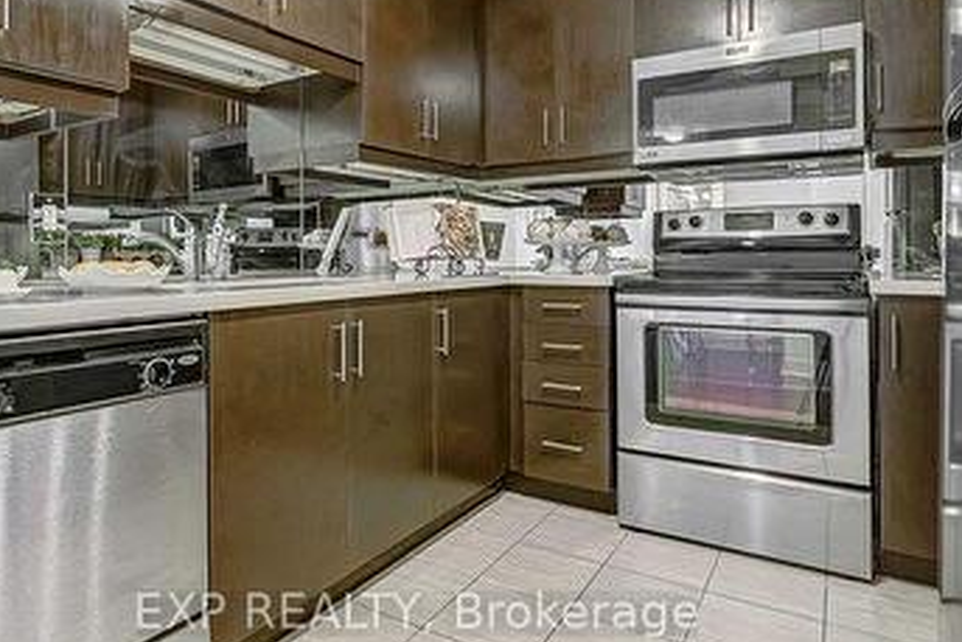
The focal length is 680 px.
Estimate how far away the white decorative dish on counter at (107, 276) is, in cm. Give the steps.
Endpoints: (60, 277), (168, 274)
Physical span ≈ 27.0 cm
Apparent span = √((168 − 60)² + (277 − 274)²) = 108 px
Depth = focal length × physical span ÷ apparent span = 680 × 27.0 ÷ 108 = 170.0 cm
